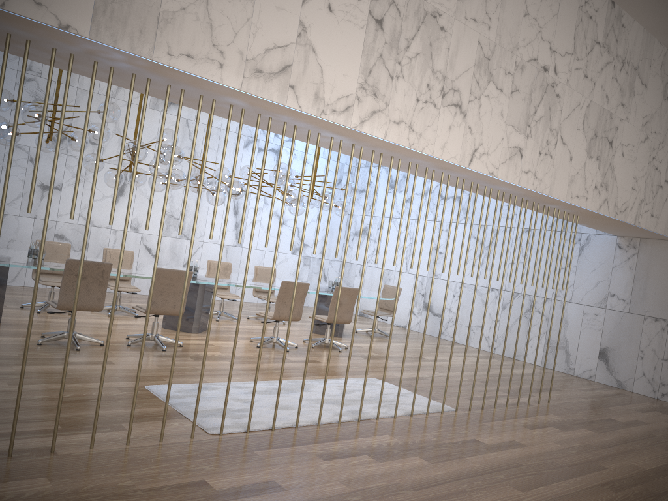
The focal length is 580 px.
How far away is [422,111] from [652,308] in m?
6.40

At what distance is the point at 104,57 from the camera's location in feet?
11.9

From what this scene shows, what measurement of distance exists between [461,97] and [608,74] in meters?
2.84

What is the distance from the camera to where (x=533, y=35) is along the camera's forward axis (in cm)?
598

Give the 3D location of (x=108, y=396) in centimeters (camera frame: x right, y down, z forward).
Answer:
(-192, 124, 493)

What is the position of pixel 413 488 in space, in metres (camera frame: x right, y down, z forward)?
(0.54, 1.63, 3.96)

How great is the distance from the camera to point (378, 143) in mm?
4999

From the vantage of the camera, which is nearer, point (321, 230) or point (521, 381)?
point (521, 381)

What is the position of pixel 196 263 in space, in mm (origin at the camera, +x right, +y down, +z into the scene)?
(-2078, 202, 8754)

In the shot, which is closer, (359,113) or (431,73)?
(359,113)

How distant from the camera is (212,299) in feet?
13.9

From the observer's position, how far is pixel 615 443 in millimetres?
5968

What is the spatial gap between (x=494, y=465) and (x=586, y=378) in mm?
6059

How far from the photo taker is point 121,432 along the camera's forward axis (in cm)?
416

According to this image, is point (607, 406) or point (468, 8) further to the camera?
point (607, 406)

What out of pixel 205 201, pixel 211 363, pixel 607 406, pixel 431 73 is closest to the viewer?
pixel 431 73

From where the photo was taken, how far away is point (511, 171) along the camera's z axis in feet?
19.6

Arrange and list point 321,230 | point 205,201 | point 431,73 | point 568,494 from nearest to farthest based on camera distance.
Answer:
point 568,494, point 431,73, point 205,201, point 321,230

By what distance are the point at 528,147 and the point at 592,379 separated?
5474 mm

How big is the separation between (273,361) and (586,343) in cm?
575

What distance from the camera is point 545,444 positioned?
5.54 meters

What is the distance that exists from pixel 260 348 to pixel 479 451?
2120 mm

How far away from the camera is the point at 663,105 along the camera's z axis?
811 cm
